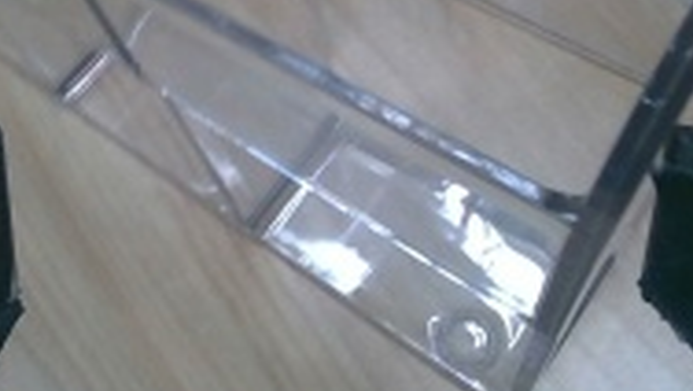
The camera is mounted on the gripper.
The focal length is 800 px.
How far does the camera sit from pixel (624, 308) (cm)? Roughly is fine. Looks like 20 cm.
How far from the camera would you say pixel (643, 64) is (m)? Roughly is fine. Close to 0.23 m.
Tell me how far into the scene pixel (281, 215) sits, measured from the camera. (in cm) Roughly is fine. I'd say 22 cm.
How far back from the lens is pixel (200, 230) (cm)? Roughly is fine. Roughly 22 cm.
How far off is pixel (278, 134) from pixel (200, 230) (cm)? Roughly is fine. They're about 4 cm apart.
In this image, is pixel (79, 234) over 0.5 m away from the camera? no
